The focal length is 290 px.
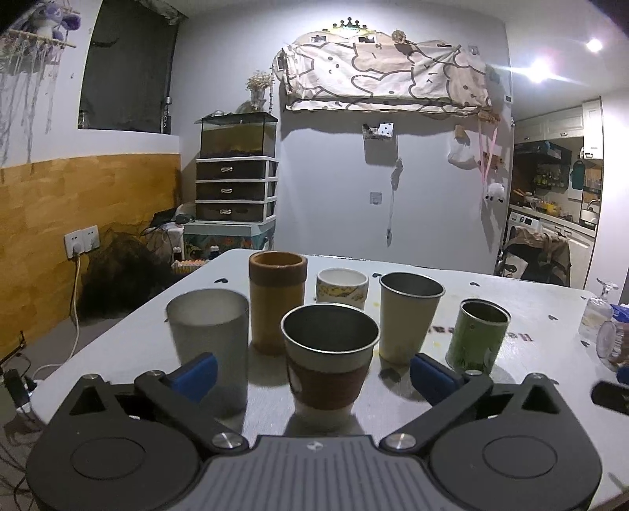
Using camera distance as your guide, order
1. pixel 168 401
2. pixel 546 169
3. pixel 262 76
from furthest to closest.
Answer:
pixel 546 169 → pixel 262 76 → pixel 168 401

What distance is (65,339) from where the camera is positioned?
0.63 m

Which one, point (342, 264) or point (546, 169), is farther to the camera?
point (546, 169)

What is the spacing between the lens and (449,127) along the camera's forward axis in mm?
1087

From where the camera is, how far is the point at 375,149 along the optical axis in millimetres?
1192

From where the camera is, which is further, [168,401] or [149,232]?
[149,232]

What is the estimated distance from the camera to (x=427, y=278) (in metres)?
0.37

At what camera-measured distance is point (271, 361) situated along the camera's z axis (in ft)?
1.18

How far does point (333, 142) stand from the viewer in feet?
3.99

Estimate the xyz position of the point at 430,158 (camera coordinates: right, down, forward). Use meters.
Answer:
(0.524, -0.581, 1.162)

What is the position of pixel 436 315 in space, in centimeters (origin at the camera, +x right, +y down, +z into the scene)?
(22.1, 5.0, 49.9)

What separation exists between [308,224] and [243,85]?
2.599 feet

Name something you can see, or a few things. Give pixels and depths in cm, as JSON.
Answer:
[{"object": "sleeved cup", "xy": [329, 354], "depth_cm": 21.3}]

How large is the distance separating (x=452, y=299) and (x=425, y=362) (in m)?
0.50

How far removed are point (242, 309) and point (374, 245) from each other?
1170 mm

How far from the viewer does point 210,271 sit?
65.0cm

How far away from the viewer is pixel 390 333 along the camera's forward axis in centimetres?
34.9

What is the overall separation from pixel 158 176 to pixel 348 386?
1.39 m
